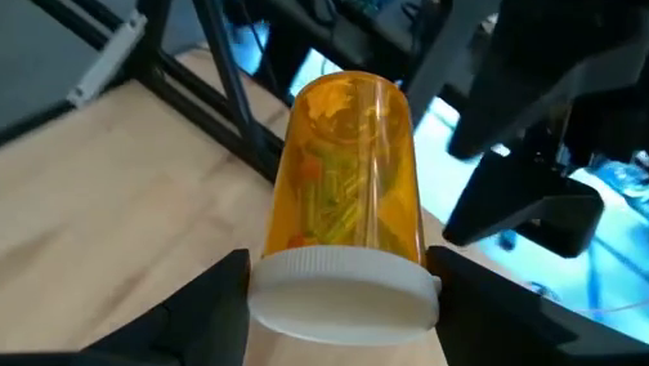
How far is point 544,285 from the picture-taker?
7.340 ft

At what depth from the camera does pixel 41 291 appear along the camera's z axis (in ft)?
1.28

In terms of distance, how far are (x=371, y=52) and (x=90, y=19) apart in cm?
54.8

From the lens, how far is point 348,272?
3.29 inches

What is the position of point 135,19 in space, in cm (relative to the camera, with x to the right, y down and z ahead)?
(-25.5, -22.0, 55.2)

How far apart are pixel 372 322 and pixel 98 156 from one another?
0.51 metres

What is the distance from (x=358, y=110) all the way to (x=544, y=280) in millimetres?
2510

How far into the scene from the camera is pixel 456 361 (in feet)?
0.29

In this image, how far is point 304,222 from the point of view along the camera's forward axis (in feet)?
0.32

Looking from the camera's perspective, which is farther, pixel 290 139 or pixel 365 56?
pixel 365 56

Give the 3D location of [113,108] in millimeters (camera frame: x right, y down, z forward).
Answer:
(-293, -103, 565)

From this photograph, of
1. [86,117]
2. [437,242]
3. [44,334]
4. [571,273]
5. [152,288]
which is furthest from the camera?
[571,273]

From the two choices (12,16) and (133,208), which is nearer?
(133,208)

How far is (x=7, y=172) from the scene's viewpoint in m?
0.44

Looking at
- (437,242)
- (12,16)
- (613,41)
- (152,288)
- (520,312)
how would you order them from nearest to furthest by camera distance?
1. (520,312)
2. (613,41)
3. (152,288)
4. (437,242)
5. (12,16)

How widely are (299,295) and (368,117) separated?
2.12 inches

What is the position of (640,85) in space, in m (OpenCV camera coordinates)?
(0.133, -0.041, 0.181)

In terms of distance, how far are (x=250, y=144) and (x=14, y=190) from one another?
29.7 centimetres

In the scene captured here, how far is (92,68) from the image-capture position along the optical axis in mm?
548

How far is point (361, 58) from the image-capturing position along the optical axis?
2.896 feet

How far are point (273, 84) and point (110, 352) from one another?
2.498 ft

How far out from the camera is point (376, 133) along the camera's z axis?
11.5 cm

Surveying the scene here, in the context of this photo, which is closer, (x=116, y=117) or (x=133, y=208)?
(x=133, y=208)
